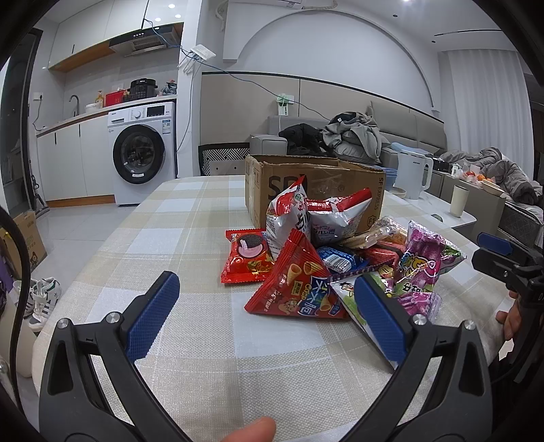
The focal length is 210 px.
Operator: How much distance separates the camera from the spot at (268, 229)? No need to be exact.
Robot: 24cm.
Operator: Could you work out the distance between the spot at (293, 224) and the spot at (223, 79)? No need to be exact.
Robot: 221cm.
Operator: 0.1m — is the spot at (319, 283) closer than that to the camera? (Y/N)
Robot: N.
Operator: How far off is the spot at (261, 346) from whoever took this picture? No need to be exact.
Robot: 14cm.
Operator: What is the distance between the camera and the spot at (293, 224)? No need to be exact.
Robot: 21cm.
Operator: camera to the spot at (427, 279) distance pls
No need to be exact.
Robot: 16cm.
